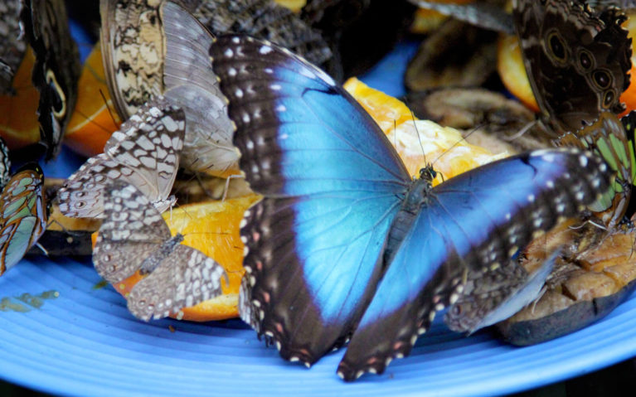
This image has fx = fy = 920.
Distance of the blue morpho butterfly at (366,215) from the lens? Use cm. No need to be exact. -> 32cm
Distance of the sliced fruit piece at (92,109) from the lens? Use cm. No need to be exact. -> 40cm
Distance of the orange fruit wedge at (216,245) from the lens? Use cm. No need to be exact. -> 35cm
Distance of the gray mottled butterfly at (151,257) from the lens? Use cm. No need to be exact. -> 32cm
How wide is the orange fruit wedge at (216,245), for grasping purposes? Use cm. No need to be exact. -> 6cm
